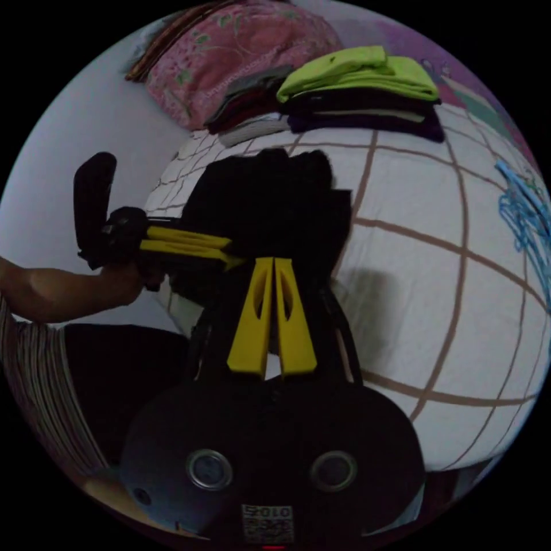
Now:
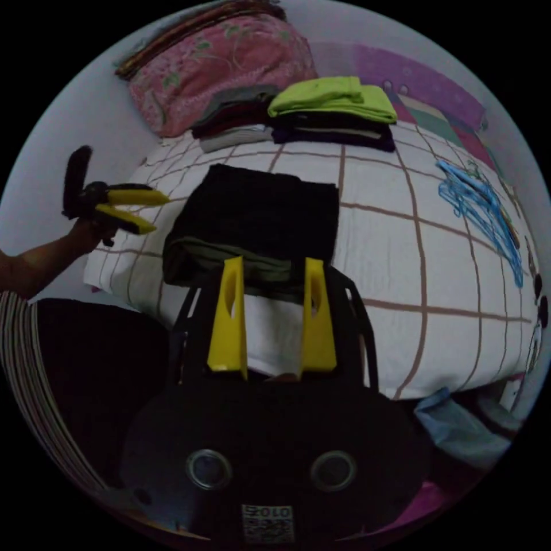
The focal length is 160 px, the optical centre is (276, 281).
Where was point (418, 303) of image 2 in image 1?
[424, 380]
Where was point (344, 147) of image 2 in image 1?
[376, 134]
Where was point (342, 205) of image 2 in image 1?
[357, 222]
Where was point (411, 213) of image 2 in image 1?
[457, 242]
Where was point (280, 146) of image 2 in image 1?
[298, 136]
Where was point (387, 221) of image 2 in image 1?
[419, 251]
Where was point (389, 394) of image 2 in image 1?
hidden
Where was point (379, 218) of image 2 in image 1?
[407, 246]
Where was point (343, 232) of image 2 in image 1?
[350, 263]
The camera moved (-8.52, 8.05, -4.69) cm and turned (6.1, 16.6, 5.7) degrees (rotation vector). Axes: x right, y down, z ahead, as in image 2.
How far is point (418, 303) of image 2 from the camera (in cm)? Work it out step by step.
In image 1: (424, 380)
Lens distortion: too large to triangulate
Depth: about 20.0 cm
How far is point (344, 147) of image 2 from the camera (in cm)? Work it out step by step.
In image 1: (376, 134)
Lens distortion: too large to triangulate
Depth: about 33.9 cm
